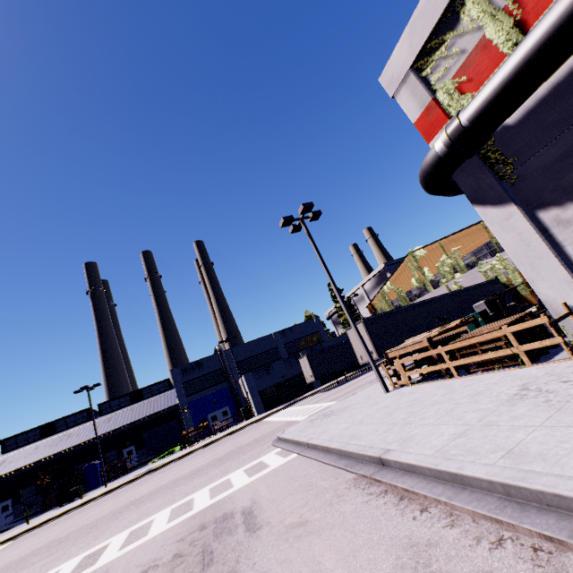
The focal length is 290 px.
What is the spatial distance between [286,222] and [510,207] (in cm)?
970

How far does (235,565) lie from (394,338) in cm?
1720

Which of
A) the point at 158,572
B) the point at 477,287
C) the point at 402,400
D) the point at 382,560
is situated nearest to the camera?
the point at 382,560

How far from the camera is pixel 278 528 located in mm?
5648

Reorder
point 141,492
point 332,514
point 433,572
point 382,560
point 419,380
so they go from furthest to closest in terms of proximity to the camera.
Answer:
point 141,492 → point 419,380 → point 332,514 → point 382,560 → point 433,572

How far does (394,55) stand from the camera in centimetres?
1009

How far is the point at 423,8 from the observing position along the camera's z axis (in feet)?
29.0

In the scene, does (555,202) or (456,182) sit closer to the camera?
(555,202)

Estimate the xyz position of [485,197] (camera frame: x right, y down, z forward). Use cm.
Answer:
(606, -271, 871)

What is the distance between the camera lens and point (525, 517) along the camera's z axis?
326 centimetres

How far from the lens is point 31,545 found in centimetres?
1579

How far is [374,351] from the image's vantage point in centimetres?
1934

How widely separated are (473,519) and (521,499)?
2.11 ft

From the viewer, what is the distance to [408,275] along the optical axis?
34812 mm

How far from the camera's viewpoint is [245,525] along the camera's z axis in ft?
21.2

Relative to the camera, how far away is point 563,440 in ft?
13.1

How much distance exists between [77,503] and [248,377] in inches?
728

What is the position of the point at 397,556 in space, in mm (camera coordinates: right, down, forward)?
(1401, 3419, 3629)

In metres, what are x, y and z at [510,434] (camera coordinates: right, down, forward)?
(3.73, 2.46, 4.76)

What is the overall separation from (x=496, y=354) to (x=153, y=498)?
16.2m

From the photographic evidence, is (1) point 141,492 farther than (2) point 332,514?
Yes

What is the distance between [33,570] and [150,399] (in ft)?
121

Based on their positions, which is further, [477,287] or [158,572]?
[477,287]
